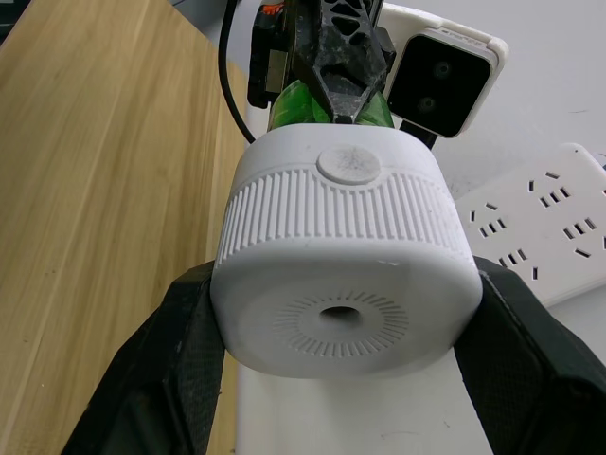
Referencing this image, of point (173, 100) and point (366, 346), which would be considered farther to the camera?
point (173, 100)

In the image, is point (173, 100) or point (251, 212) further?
point (173, 100)

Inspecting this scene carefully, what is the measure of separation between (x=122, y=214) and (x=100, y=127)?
96 mm

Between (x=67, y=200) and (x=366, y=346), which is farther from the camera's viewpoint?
(x=67, y=200)

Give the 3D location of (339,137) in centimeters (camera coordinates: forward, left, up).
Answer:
(8.1, -0.8, 1.9)

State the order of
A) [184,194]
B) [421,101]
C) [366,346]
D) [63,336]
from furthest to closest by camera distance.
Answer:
1. [184,194]
2. [63,336]
3. [421,101]
4. [366,346]

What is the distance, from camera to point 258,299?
0.244ft

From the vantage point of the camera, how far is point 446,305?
74 mm

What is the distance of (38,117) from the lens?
0.328 m

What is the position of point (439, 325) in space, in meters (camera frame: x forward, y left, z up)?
(0.079, -0.029, -0.021)

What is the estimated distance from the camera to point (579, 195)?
0.221 metres

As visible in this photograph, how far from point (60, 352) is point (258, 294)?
269 millimetres

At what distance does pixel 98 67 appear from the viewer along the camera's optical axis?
407 mm

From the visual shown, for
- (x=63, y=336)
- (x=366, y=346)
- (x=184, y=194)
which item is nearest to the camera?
(x=366, y=346)

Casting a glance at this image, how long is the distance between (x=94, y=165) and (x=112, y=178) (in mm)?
20

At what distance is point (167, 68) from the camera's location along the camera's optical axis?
0.511 m

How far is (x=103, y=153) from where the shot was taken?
0.369m

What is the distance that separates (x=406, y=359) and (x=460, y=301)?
0.027 m

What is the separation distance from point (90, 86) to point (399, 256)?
1.401 feet

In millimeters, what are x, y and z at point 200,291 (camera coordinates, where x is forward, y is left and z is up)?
(76, 21, -13)

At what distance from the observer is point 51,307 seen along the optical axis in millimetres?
276

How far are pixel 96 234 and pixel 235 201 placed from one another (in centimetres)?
30.0

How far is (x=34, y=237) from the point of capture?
11.23 inches
